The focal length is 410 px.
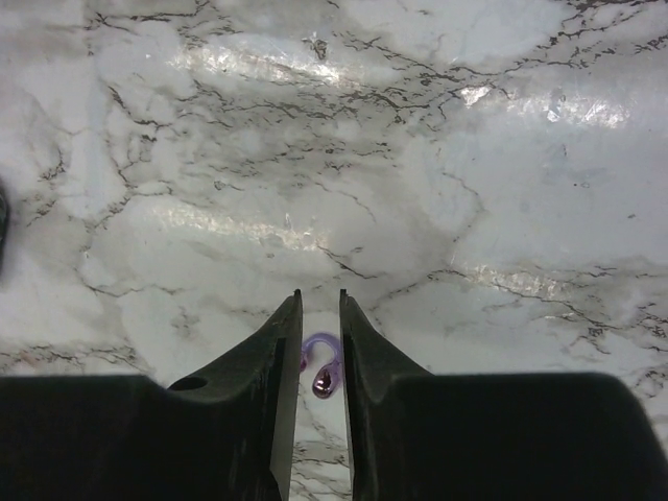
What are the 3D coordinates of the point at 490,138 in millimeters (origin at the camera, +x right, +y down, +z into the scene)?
(58, -43, 154)

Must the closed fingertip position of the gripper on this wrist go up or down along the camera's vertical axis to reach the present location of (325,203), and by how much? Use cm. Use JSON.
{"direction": "up", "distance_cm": 4.0}

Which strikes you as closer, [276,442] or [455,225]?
[276,442]

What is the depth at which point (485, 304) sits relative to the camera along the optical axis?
0.567 feet

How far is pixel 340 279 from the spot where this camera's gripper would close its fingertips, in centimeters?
3.4

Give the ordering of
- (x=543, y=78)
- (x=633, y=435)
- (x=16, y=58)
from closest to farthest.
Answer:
(x=633, y=435) → (x=543, y=78) → (x=16, y=58)

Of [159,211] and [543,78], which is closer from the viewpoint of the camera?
[543,78]

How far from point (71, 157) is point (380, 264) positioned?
150 mm

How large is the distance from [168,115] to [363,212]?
0.304 ft

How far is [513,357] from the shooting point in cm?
17.8

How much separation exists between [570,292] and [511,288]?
0.023 metres

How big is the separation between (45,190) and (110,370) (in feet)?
0.324

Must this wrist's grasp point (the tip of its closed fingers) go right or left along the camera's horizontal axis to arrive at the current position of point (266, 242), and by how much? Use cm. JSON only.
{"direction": "left", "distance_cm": 2.5}

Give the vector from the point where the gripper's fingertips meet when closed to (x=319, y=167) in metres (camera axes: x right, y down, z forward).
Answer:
(-0.001, -0.055, 0.019)

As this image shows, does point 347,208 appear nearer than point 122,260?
Yes

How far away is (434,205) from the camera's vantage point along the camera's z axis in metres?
0.165

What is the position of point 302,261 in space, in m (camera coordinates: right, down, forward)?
(-0.015, 0.004, 0.182)

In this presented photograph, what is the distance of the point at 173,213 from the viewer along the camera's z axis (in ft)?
0.611

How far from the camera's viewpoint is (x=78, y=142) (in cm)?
18.4

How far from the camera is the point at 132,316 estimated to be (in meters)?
0.208

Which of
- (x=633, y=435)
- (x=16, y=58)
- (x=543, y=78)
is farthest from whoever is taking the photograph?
(x=16, y=58)

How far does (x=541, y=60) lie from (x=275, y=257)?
0.422ft

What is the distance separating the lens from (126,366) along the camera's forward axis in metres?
0.218

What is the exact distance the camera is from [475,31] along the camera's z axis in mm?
144

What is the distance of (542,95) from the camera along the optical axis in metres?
0.146

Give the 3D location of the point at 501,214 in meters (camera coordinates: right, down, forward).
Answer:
(0.065, -0.015, 0.161)
